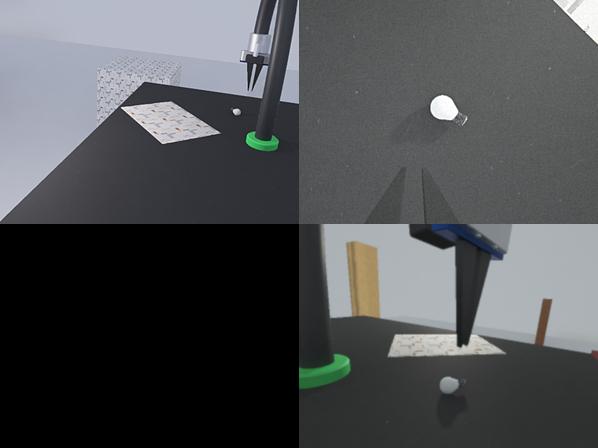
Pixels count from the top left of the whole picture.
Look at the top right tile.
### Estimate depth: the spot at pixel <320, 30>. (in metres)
0.166 metres

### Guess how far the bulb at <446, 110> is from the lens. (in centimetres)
17.3 centimetres

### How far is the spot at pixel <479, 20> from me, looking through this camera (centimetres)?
19.5 centimetres

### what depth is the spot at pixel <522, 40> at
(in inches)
8.1 inches

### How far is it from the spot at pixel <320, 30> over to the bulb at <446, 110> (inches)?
6.0 inches

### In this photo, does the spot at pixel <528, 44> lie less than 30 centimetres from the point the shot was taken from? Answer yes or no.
yes

